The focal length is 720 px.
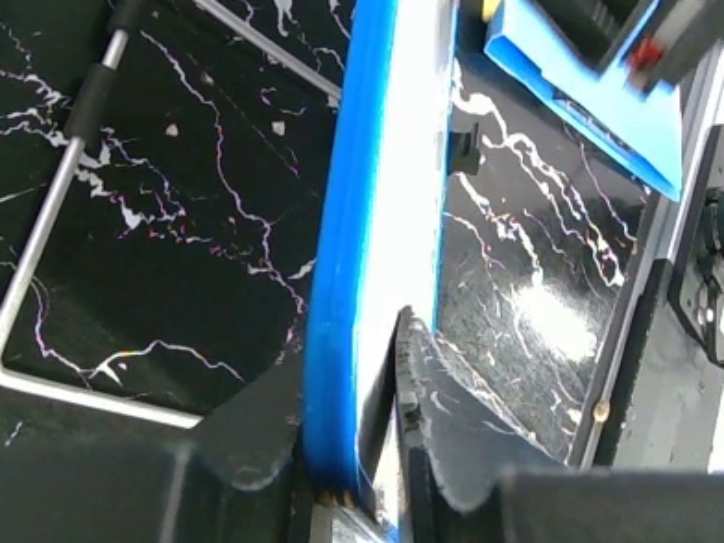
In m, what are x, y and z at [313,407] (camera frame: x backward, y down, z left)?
(-0.088, 0.016, 0.006)

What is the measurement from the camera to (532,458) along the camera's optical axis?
3.34 inches

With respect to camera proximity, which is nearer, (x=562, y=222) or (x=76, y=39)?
(x=76, y=39)

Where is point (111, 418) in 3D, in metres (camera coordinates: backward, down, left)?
(-0.239, 0.048, 0.082)

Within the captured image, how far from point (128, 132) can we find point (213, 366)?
3.50 inches

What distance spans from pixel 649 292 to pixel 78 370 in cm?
39.5

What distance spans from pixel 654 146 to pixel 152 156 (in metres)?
0.380

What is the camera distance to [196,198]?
267 millimetres

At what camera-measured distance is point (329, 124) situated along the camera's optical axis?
31.4 cm

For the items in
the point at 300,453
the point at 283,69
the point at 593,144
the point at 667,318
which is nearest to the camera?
the point at 300,453

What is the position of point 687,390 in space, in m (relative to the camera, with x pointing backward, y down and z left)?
(-0.522, 0.086, -0.237)

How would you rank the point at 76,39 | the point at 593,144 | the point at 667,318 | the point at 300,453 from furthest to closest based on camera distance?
the point at 667,318 > the point at 593,144 > the point at 76,39 > the point at 300,453

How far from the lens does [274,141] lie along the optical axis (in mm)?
293

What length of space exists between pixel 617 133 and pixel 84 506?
1.573ft

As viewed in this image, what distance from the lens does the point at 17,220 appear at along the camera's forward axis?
22.3 centimetres

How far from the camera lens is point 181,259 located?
261 millimetres

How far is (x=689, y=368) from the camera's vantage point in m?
0.527

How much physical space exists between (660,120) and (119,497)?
548mm

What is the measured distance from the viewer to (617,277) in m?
0.477

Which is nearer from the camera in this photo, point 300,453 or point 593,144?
point 300,453

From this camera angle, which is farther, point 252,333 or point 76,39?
point 252,333

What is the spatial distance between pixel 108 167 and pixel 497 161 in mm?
222

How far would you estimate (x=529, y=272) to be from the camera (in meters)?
0.407
